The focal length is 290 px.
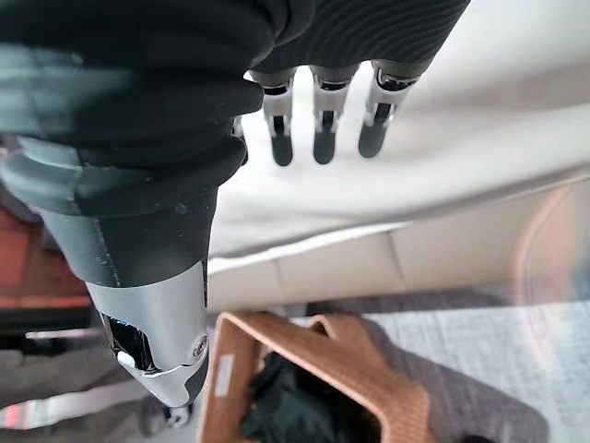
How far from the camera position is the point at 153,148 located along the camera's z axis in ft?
0.175

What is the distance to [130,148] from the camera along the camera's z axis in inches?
2.01

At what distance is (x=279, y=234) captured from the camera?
1.499ft

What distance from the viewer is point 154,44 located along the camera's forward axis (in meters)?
0.045

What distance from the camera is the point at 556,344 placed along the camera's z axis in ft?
1.436

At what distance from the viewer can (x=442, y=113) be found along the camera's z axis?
24.0 cm

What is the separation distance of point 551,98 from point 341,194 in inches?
7.32

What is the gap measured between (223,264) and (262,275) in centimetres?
11.4

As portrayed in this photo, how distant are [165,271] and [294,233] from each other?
1.239 ft

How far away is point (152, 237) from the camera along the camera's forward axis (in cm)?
6.5

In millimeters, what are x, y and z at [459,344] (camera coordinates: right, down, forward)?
(312, 195, 525)

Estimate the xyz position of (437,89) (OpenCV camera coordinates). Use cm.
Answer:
(11.7, -11.2, 22.6)

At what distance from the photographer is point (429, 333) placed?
22.11 inches

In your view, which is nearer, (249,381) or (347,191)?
(347,191)

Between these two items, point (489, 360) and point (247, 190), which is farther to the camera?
point (489, 360)

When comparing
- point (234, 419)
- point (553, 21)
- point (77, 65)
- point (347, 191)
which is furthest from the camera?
point (234, 419)

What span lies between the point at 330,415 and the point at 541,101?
0.456 m

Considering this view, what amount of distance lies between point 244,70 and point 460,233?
13.35 inches

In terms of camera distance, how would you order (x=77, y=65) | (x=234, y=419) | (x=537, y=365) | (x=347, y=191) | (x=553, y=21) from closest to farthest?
(x=77, y=65) → (x=553, y=21) → (x=347, y=191) → (x=537, y=365) → (x=234, y=419)

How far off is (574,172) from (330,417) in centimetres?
42.6

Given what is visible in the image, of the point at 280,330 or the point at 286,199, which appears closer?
the point at 286,199

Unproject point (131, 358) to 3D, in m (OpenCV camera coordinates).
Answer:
(-0.043, 0.034, 0.080)

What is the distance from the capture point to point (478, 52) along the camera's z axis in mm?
203
